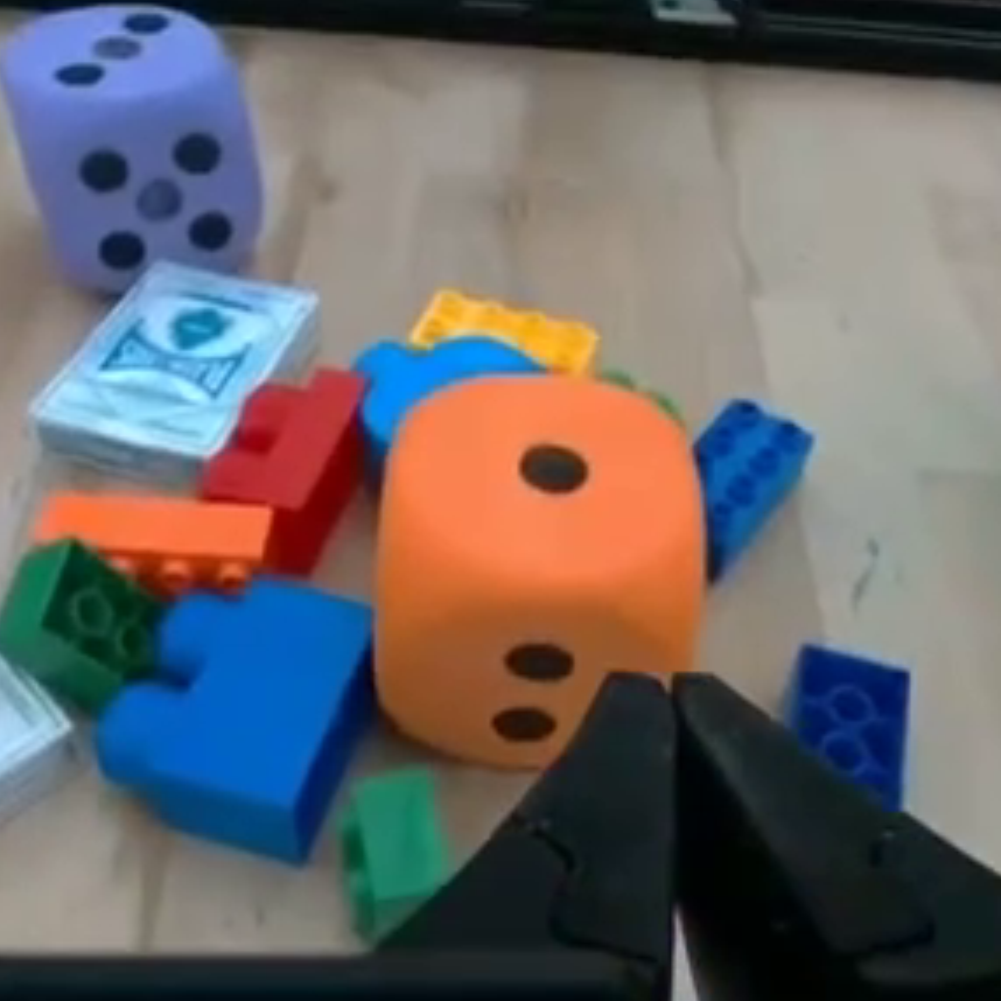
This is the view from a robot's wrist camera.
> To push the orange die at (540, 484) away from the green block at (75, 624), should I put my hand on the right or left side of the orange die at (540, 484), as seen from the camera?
Left.
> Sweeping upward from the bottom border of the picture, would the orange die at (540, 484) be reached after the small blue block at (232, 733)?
Yes.
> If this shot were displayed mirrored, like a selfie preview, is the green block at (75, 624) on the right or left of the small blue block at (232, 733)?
Right.
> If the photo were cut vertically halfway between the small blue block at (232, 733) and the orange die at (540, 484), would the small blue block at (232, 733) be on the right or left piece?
Left.
